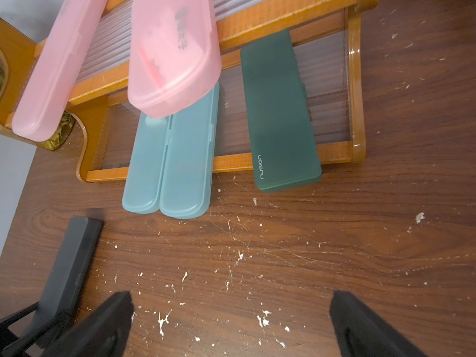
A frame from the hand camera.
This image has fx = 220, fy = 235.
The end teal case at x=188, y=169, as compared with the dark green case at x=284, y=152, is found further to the left in the image.
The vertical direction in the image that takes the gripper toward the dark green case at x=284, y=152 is up.
